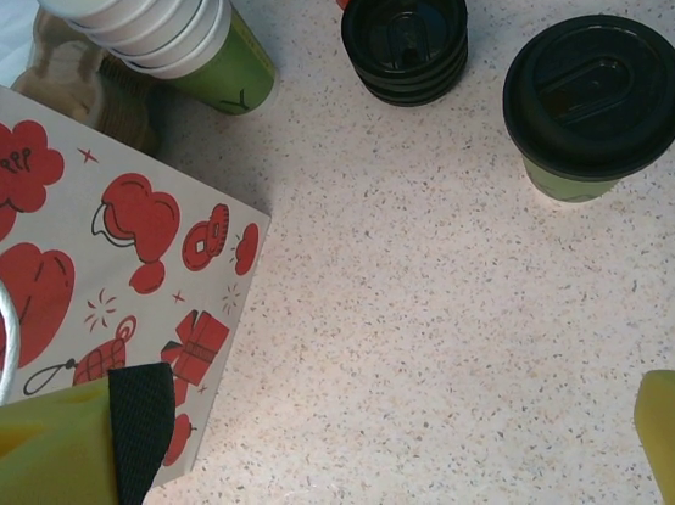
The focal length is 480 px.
Which direction, left or right, in the camera's frame, would you tell someone to slide the brown pulp cup carrier so it sits level with the gripper side to side?
Answer:
right
Suppose this picture is shown in an ordinary, unmirrored preview. Does the black lid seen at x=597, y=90 appear on the right or left side of the brown pulp cup carrier?
Answer:
right
Would a gripper entering from the left border of the photo reach the black lid sooner than one entering from the right border?
Answer:
no
